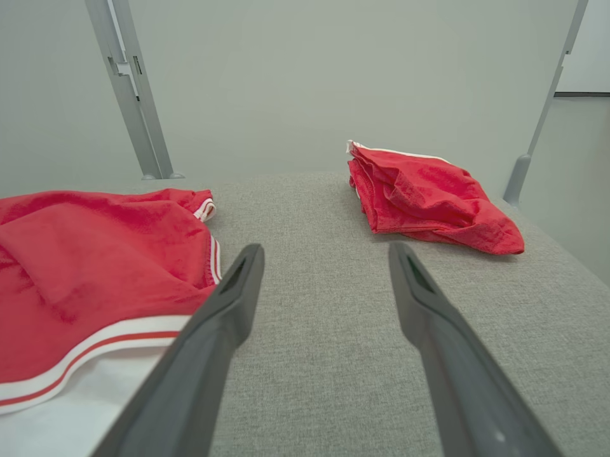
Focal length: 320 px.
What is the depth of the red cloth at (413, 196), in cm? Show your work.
Physical span ≈ 14.7 cm
Opposite edges: (351, 185), (502, 213)
Apparent span = sqrt((502 - 351)^2 + (213 - 185)^2) = 154 px
Distance from the camera = focal length * physical span / apparent span = 320 * 14.7 / 154 = 30.5 cm
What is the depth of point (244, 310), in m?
0.088
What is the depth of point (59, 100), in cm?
66.4
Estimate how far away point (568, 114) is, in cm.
286.3
